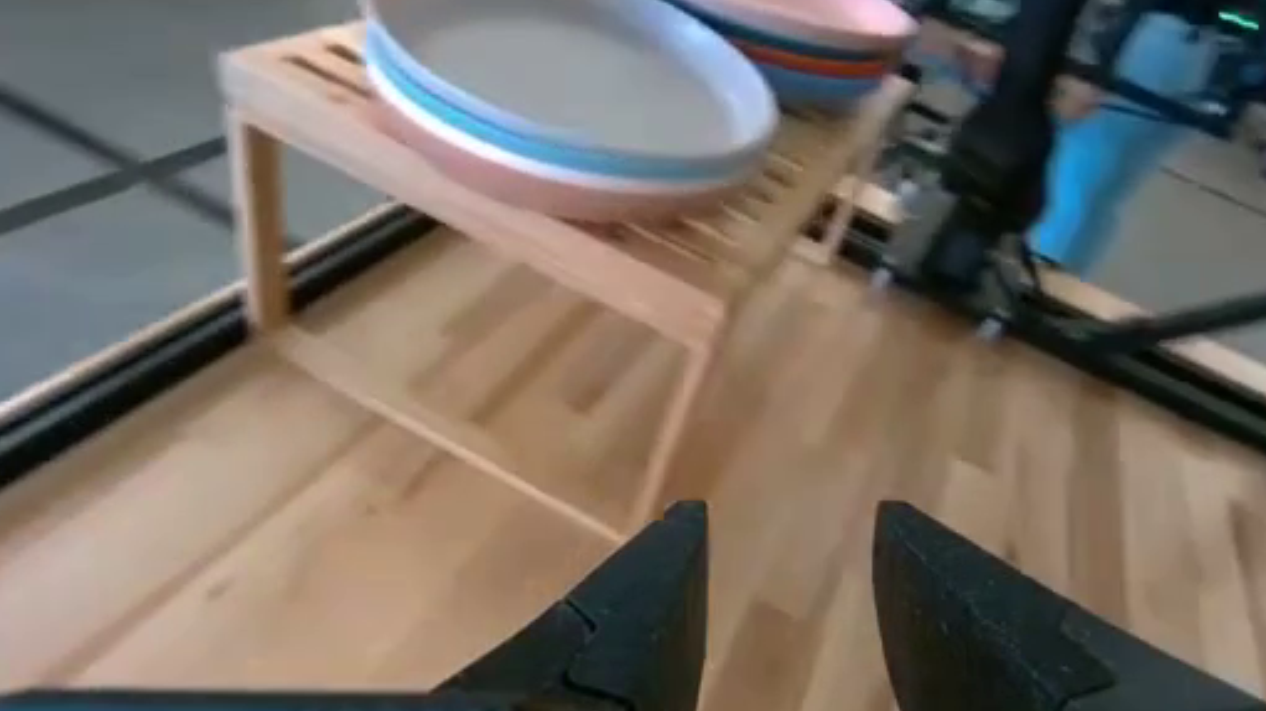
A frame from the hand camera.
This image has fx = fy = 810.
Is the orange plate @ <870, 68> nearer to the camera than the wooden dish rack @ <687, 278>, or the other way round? wooden dish rack
